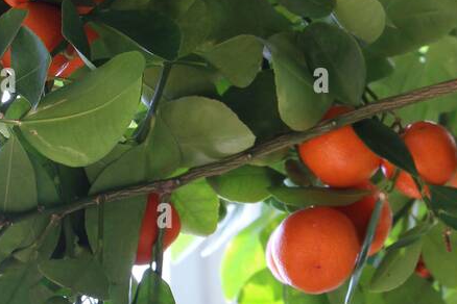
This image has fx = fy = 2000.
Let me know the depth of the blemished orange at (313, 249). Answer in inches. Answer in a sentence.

Relative to the camera, the blemished orange at (313, 249) sits at a depth of 36.3 inches.

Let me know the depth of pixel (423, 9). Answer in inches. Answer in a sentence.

Relative to the camera, pixel (423, 9) sits at a depth of 37.5 inches.

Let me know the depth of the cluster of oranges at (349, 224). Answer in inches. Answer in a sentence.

Relative to the camera, the cluster of oranges at (349, 224) sits at a depth of 36.8 inches.

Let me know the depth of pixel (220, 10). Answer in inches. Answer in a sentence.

Relative to the camera, pixel (220, 10) sits at a depth of 35.5 inches.

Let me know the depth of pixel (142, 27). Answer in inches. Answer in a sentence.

Relative to the camera, pixel (142, 27) sits at a depth of 32.6 inches.

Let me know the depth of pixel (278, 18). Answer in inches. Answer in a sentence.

Relative to the camera, pixel (278, 18) sits at a depth of 35.9 inches.

